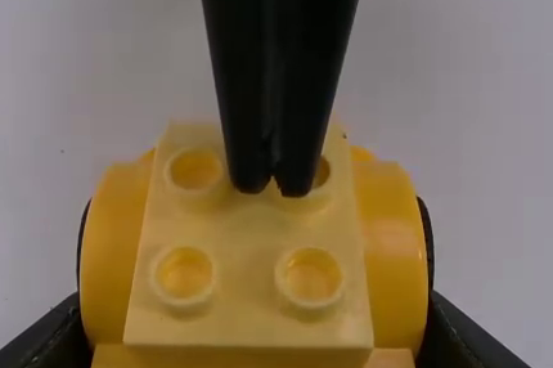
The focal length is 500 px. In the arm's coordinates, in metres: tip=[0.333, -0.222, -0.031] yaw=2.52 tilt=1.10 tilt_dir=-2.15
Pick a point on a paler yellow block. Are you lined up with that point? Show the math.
Paler yellow block: pixel (248, 277)
Spot straight below the gripper: (248, 322)
Offset right in the image ≈ 0.003 m
Offset up in the image ≈ -0.005 m, after correcting for the viewing angle (in raw pixels, the point is above the landing spot)
Image right, in the arm's axes = (cos(yaw), sin(yaw)) = (cos(2.52), sin(2.52)) = (-0.813, 0.582)
Image up, in the arm's axes = (-sin(yaw), cos(yaw)) = (-0.582, -0.813)
Move = offset right × image right + offset up × image up = 0.003 × (-0.813, 0.582) + (-0.005) × (-0.582, -0.813) = (0.000, 0.006) m
New position = tip + move = (0.333, -0.222) + (0.000, 0.006) = (0.333, -0.216) m
Distance to move = √(0.000² + 0.006²) = 0.006 m
Lined up (within 0.02 m)? 0.006 < 0.02, so yes
